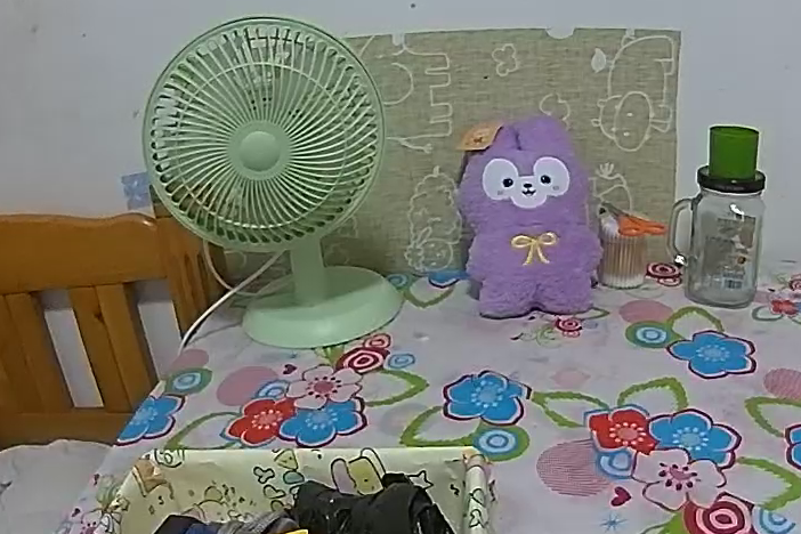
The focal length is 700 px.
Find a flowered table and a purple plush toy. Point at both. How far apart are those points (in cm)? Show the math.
Flowered table: at (649, 472), depth ≈ 49.1 cm
Purple plush toy: at (530, 233), depth ≈ 70.8 cm
Difference across the image ≈ 21.3 cm
Depth difference = 70.8 − 49.1 = 21.7 cm
Total distance = √(difference across the image² + depth difference²) = √(21.3² + 21.7²) = 30.4 cm
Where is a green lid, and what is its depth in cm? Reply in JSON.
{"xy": [734, 152], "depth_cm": 66.8}
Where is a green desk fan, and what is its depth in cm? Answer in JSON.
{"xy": [273, 176], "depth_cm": 56.4}
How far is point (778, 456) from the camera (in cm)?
49.5
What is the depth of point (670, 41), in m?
0.75
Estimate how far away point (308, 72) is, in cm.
54.3
